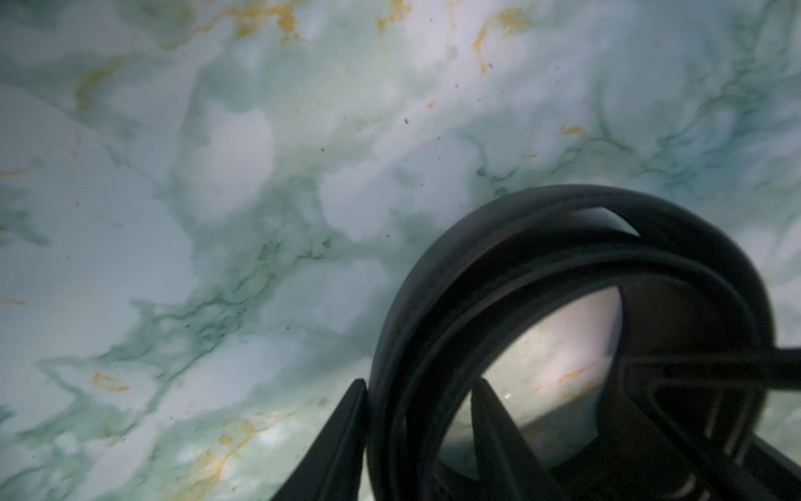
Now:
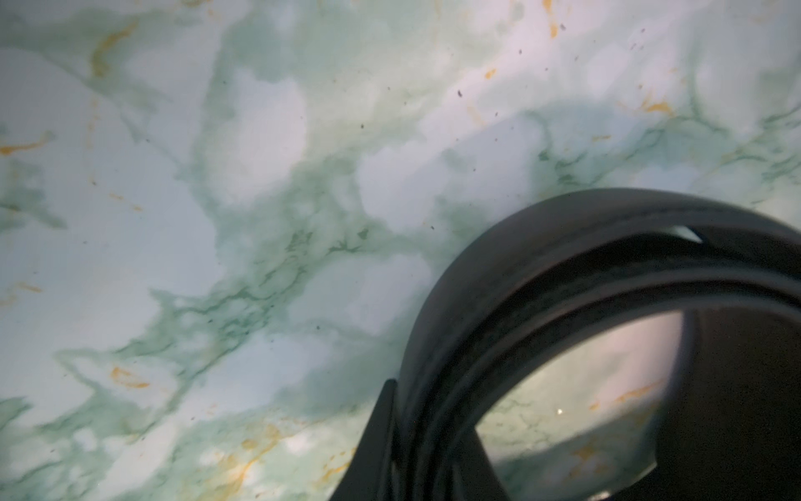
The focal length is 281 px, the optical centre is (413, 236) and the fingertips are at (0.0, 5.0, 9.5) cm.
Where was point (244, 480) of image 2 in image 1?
[221, 475]
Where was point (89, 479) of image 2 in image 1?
[70, 481]
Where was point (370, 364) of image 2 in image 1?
[337, 359]
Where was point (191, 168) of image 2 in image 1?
[168, 188]
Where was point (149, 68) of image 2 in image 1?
[130, 101]
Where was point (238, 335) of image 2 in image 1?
[214, 338]
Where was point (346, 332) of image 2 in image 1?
[313, 332]
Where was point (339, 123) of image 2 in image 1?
[302, 147]
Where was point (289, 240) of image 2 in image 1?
[260, 250]
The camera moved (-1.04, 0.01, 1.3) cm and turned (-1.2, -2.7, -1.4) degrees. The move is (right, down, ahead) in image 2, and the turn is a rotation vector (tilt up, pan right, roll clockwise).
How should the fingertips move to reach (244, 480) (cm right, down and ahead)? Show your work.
Match in image 1: (221, 475)
Lens distortion: small
With the camera's turn undone = (221, 475) rotated by (1.2, 2.7, 1.4) degrees = (237, 454)
Shift in y = 454 − 480 = -26 px
Pixels from centre = 454 − 236 = 218 px
Depth = (focal length × move down − pixels from centre × move ahead) / shift = (281 × 0.01 − 218 × 1.3) / (-26) = (2.81 − 283.4) / (-26) = -280.59 / (-26) = 10.8 cm
Right of the camera ≈ -6.5 cm
Down from the camera ≈ 8.8 cm
From the fingertips = (right, down, depth) − fingertips = (-6.5, 8.8, 10.8) − (0.0, 5.0, 9.5) = (-6.5, 3.8, 1.3) cm
Between the fingers? no
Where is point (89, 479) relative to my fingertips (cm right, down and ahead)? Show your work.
Match in image 1: (70, 481)
Lens distortion: small
With the camera's turn undone = (70, 481) rotated by (1.2, 2.7, 1.4) degrees = (101, 451)
Shift in y = 451 − 479 = -28 px
Pixels from centre = 451 − 236 = 215 px
Depth = (focal length × move down − pixels from centre × move ahead) / shift = (281 × 0.01 − 215 × 1.3) / (-28) = (2.81 − 279.5) / (-28) = -276.69 / (-28) = 9.9 cm
Right of the camera ≈ -11.4 cm
Down from the camera ≈ 8.0 cm
From the fingertips = (right, down, depth) − fingertips = (-11.4, 8.0, 9.9) − (0.0, 5.0, 9.5) = (-11.4, 3.0, 0.4) cm
Between the fingers? no
